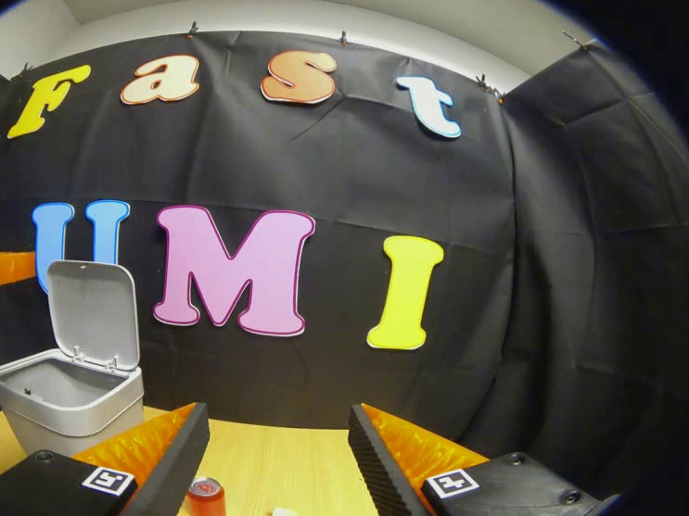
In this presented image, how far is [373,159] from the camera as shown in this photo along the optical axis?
61.3cm

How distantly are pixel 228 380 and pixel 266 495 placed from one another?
12.57 inches

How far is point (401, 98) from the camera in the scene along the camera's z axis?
2.093 feet

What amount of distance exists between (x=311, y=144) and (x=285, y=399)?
653 mm

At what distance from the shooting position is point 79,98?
1.565 ft

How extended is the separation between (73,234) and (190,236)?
13.29 inches

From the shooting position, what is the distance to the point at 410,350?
63.2cm

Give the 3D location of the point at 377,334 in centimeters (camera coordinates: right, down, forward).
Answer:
(7.7, 18.3, 61.7)

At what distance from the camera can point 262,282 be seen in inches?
22.60

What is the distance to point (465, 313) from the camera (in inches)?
25.59

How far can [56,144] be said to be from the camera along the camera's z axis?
46.8 cm

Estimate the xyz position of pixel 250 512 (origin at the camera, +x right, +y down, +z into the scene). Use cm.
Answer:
(-11.8, 48.0, 29.7)

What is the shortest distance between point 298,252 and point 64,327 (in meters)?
0.473

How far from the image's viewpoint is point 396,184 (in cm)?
61.8

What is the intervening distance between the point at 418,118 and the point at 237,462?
97.4 cm

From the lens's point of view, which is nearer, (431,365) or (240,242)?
(240,242)

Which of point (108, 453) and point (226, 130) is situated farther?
point (226, 130)

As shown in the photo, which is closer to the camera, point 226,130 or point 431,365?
point 226,130

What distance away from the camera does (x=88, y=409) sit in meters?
0.194

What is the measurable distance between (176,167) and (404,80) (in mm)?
625

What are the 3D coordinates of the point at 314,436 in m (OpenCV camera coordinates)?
(-0.047, 0.494, 0.604)
